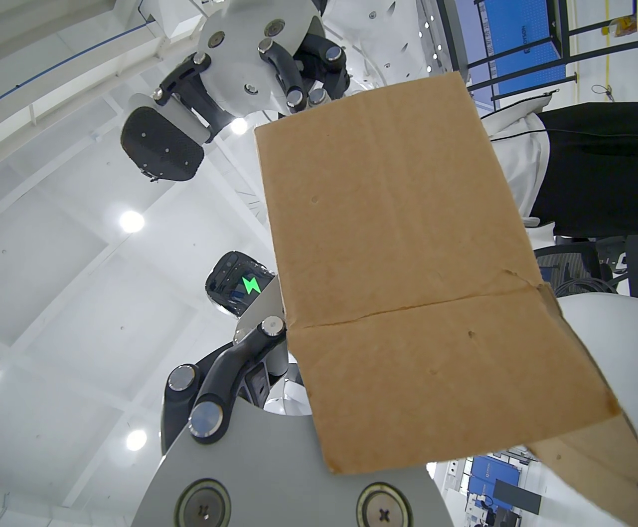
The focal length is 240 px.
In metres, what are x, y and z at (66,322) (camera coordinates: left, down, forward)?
(3.246, 0.847, 3.248)

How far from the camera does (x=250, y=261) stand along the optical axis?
0.624m

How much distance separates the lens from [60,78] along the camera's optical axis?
2.851 m

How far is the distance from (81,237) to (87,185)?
760mm

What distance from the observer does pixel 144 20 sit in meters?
3.257

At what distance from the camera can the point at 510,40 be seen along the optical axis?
2321 millimetres

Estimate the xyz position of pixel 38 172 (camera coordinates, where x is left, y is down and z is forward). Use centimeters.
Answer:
(349.7, -120.8, 301.9)

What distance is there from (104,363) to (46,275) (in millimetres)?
1500

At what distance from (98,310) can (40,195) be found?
1.757 metres

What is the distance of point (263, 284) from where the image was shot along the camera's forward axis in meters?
0.597

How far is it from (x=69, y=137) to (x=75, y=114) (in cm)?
38.4

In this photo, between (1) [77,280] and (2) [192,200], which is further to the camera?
(2) [192,200]

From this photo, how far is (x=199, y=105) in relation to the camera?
0.506 feet

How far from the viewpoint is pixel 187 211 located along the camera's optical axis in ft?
13.926

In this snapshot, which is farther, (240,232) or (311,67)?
(240,232)

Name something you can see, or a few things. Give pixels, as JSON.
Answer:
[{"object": "cardboard panel", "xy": [399, 259]}]

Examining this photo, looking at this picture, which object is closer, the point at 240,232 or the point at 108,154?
the point at 108,154

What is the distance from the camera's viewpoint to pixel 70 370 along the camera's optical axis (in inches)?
129.07
